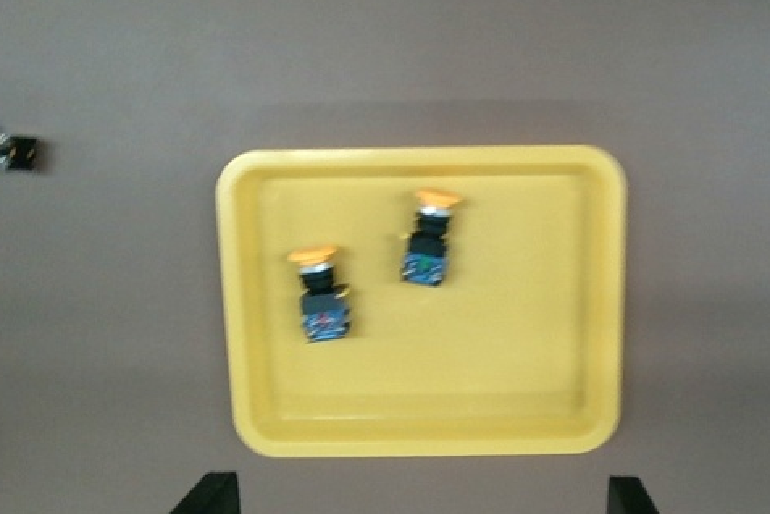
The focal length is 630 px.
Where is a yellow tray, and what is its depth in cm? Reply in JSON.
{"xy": [497, 359], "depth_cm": 55.8}
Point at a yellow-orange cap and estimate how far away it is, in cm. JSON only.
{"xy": [433, 198], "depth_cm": 52.4}
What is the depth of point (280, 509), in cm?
58.0
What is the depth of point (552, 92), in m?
0.523
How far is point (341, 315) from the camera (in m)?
0.525
